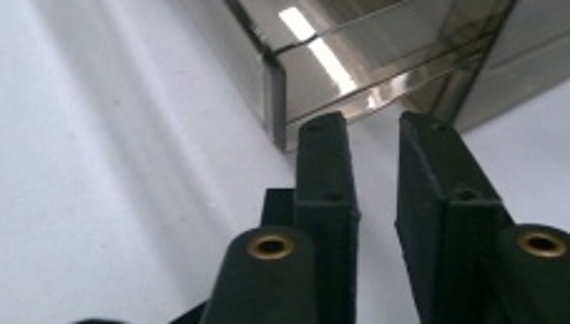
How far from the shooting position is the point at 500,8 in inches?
4.81

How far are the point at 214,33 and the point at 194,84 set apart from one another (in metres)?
0.019

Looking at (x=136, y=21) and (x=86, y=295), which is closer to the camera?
(x=86, y=295)

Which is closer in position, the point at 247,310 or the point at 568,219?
the point at 247,310

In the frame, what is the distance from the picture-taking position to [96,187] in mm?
158

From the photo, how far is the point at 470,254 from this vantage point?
7.4cm

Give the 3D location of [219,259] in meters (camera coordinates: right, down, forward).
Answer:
(-0.017, 0.026, 0.149)

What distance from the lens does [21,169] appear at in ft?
0.523

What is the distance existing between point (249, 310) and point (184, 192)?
0.336 feet

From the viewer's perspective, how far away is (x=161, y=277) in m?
0.146

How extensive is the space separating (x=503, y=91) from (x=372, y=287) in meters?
0.072

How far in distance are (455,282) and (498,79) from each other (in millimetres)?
94

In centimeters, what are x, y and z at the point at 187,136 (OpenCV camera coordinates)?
(-2.9, -0.8, 16.8)

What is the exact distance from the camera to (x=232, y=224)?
0.507ft

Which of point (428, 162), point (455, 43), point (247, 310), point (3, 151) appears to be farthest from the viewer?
point (3, 151)

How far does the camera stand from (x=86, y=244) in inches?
5.89

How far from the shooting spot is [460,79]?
147 millimetres

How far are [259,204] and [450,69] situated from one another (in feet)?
0.216

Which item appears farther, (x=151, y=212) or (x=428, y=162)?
(x=151, y=212)

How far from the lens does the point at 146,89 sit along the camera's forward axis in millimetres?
176

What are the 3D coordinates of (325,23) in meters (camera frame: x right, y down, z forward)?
(0.015, -0.050, 0.193)

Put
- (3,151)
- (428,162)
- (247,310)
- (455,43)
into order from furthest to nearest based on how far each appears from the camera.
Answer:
(3,151) > (455,43) > (428,162) > (247,310)
